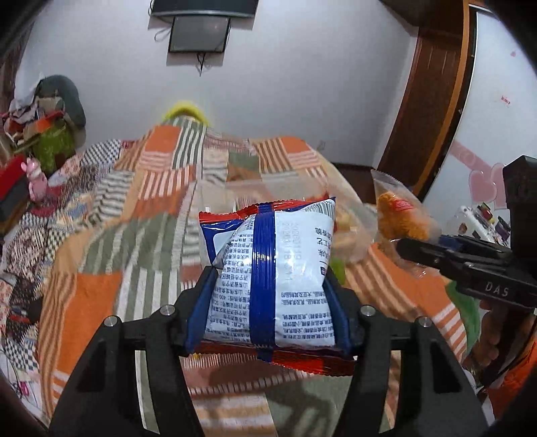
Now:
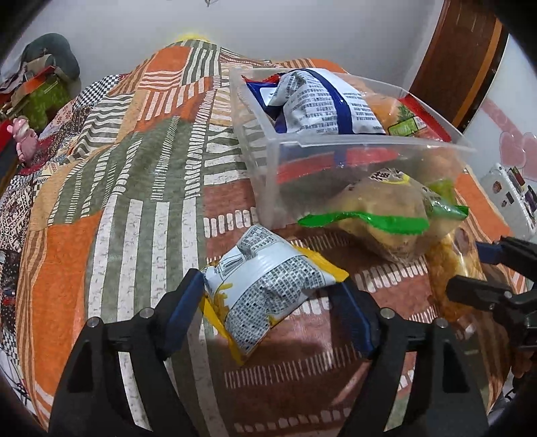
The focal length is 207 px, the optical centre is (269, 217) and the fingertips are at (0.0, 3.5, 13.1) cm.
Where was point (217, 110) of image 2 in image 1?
[195, 203]
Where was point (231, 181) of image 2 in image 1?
[196, 264]
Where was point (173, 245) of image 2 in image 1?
[164, 295]
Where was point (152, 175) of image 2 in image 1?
[152, 254]
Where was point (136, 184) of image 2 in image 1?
[142, 259]
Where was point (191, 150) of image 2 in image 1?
[175, 239]
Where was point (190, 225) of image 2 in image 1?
[173, 285]
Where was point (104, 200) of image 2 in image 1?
[122, 266]
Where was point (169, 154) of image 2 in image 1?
[162, 241]
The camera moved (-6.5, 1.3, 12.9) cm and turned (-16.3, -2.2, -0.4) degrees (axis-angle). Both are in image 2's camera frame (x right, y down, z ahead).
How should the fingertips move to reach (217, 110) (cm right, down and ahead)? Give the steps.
Match in image 1: (195, 203)
Lens distortion: too large to triangulate
Estimated depth ≈ 27.3 cm
Right of the camera ≈ -7.8 cm
Down from the camera ≈ -16.1 cm
Offset = (right, down, depth) − fingertips = (-7.8, -16.1, 27.3) − (0.0, 3.5, 13.1) = (-7.8, -19.6, 14.2) cm
Is that point where the fingertips would close? no
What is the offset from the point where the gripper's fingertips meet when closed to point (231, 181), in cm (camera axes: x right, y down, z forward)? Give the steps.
Match in image 1: (196, 264)
Lens distortion: too large to triangulate
Estimated depth ≈ 17.5 cm
Right of the camera = (x − centre x) × depth ÷ focal length = (231 − 269) × 17.5 ÷ 207 = -3.2 cm
Down from the camera = (y − centre y) × depth ÷ focal length = (181 − 217) × 17.5 ÷ 207 = -3.0 cm
Offset = (right, down, depth) − fingertips = (-3.2, -3.0, 17.5) − (0.0, 3.5, 13.1) = (-3.2, -6.5, 4.4) cm
Is that point where the fingertips would close? no
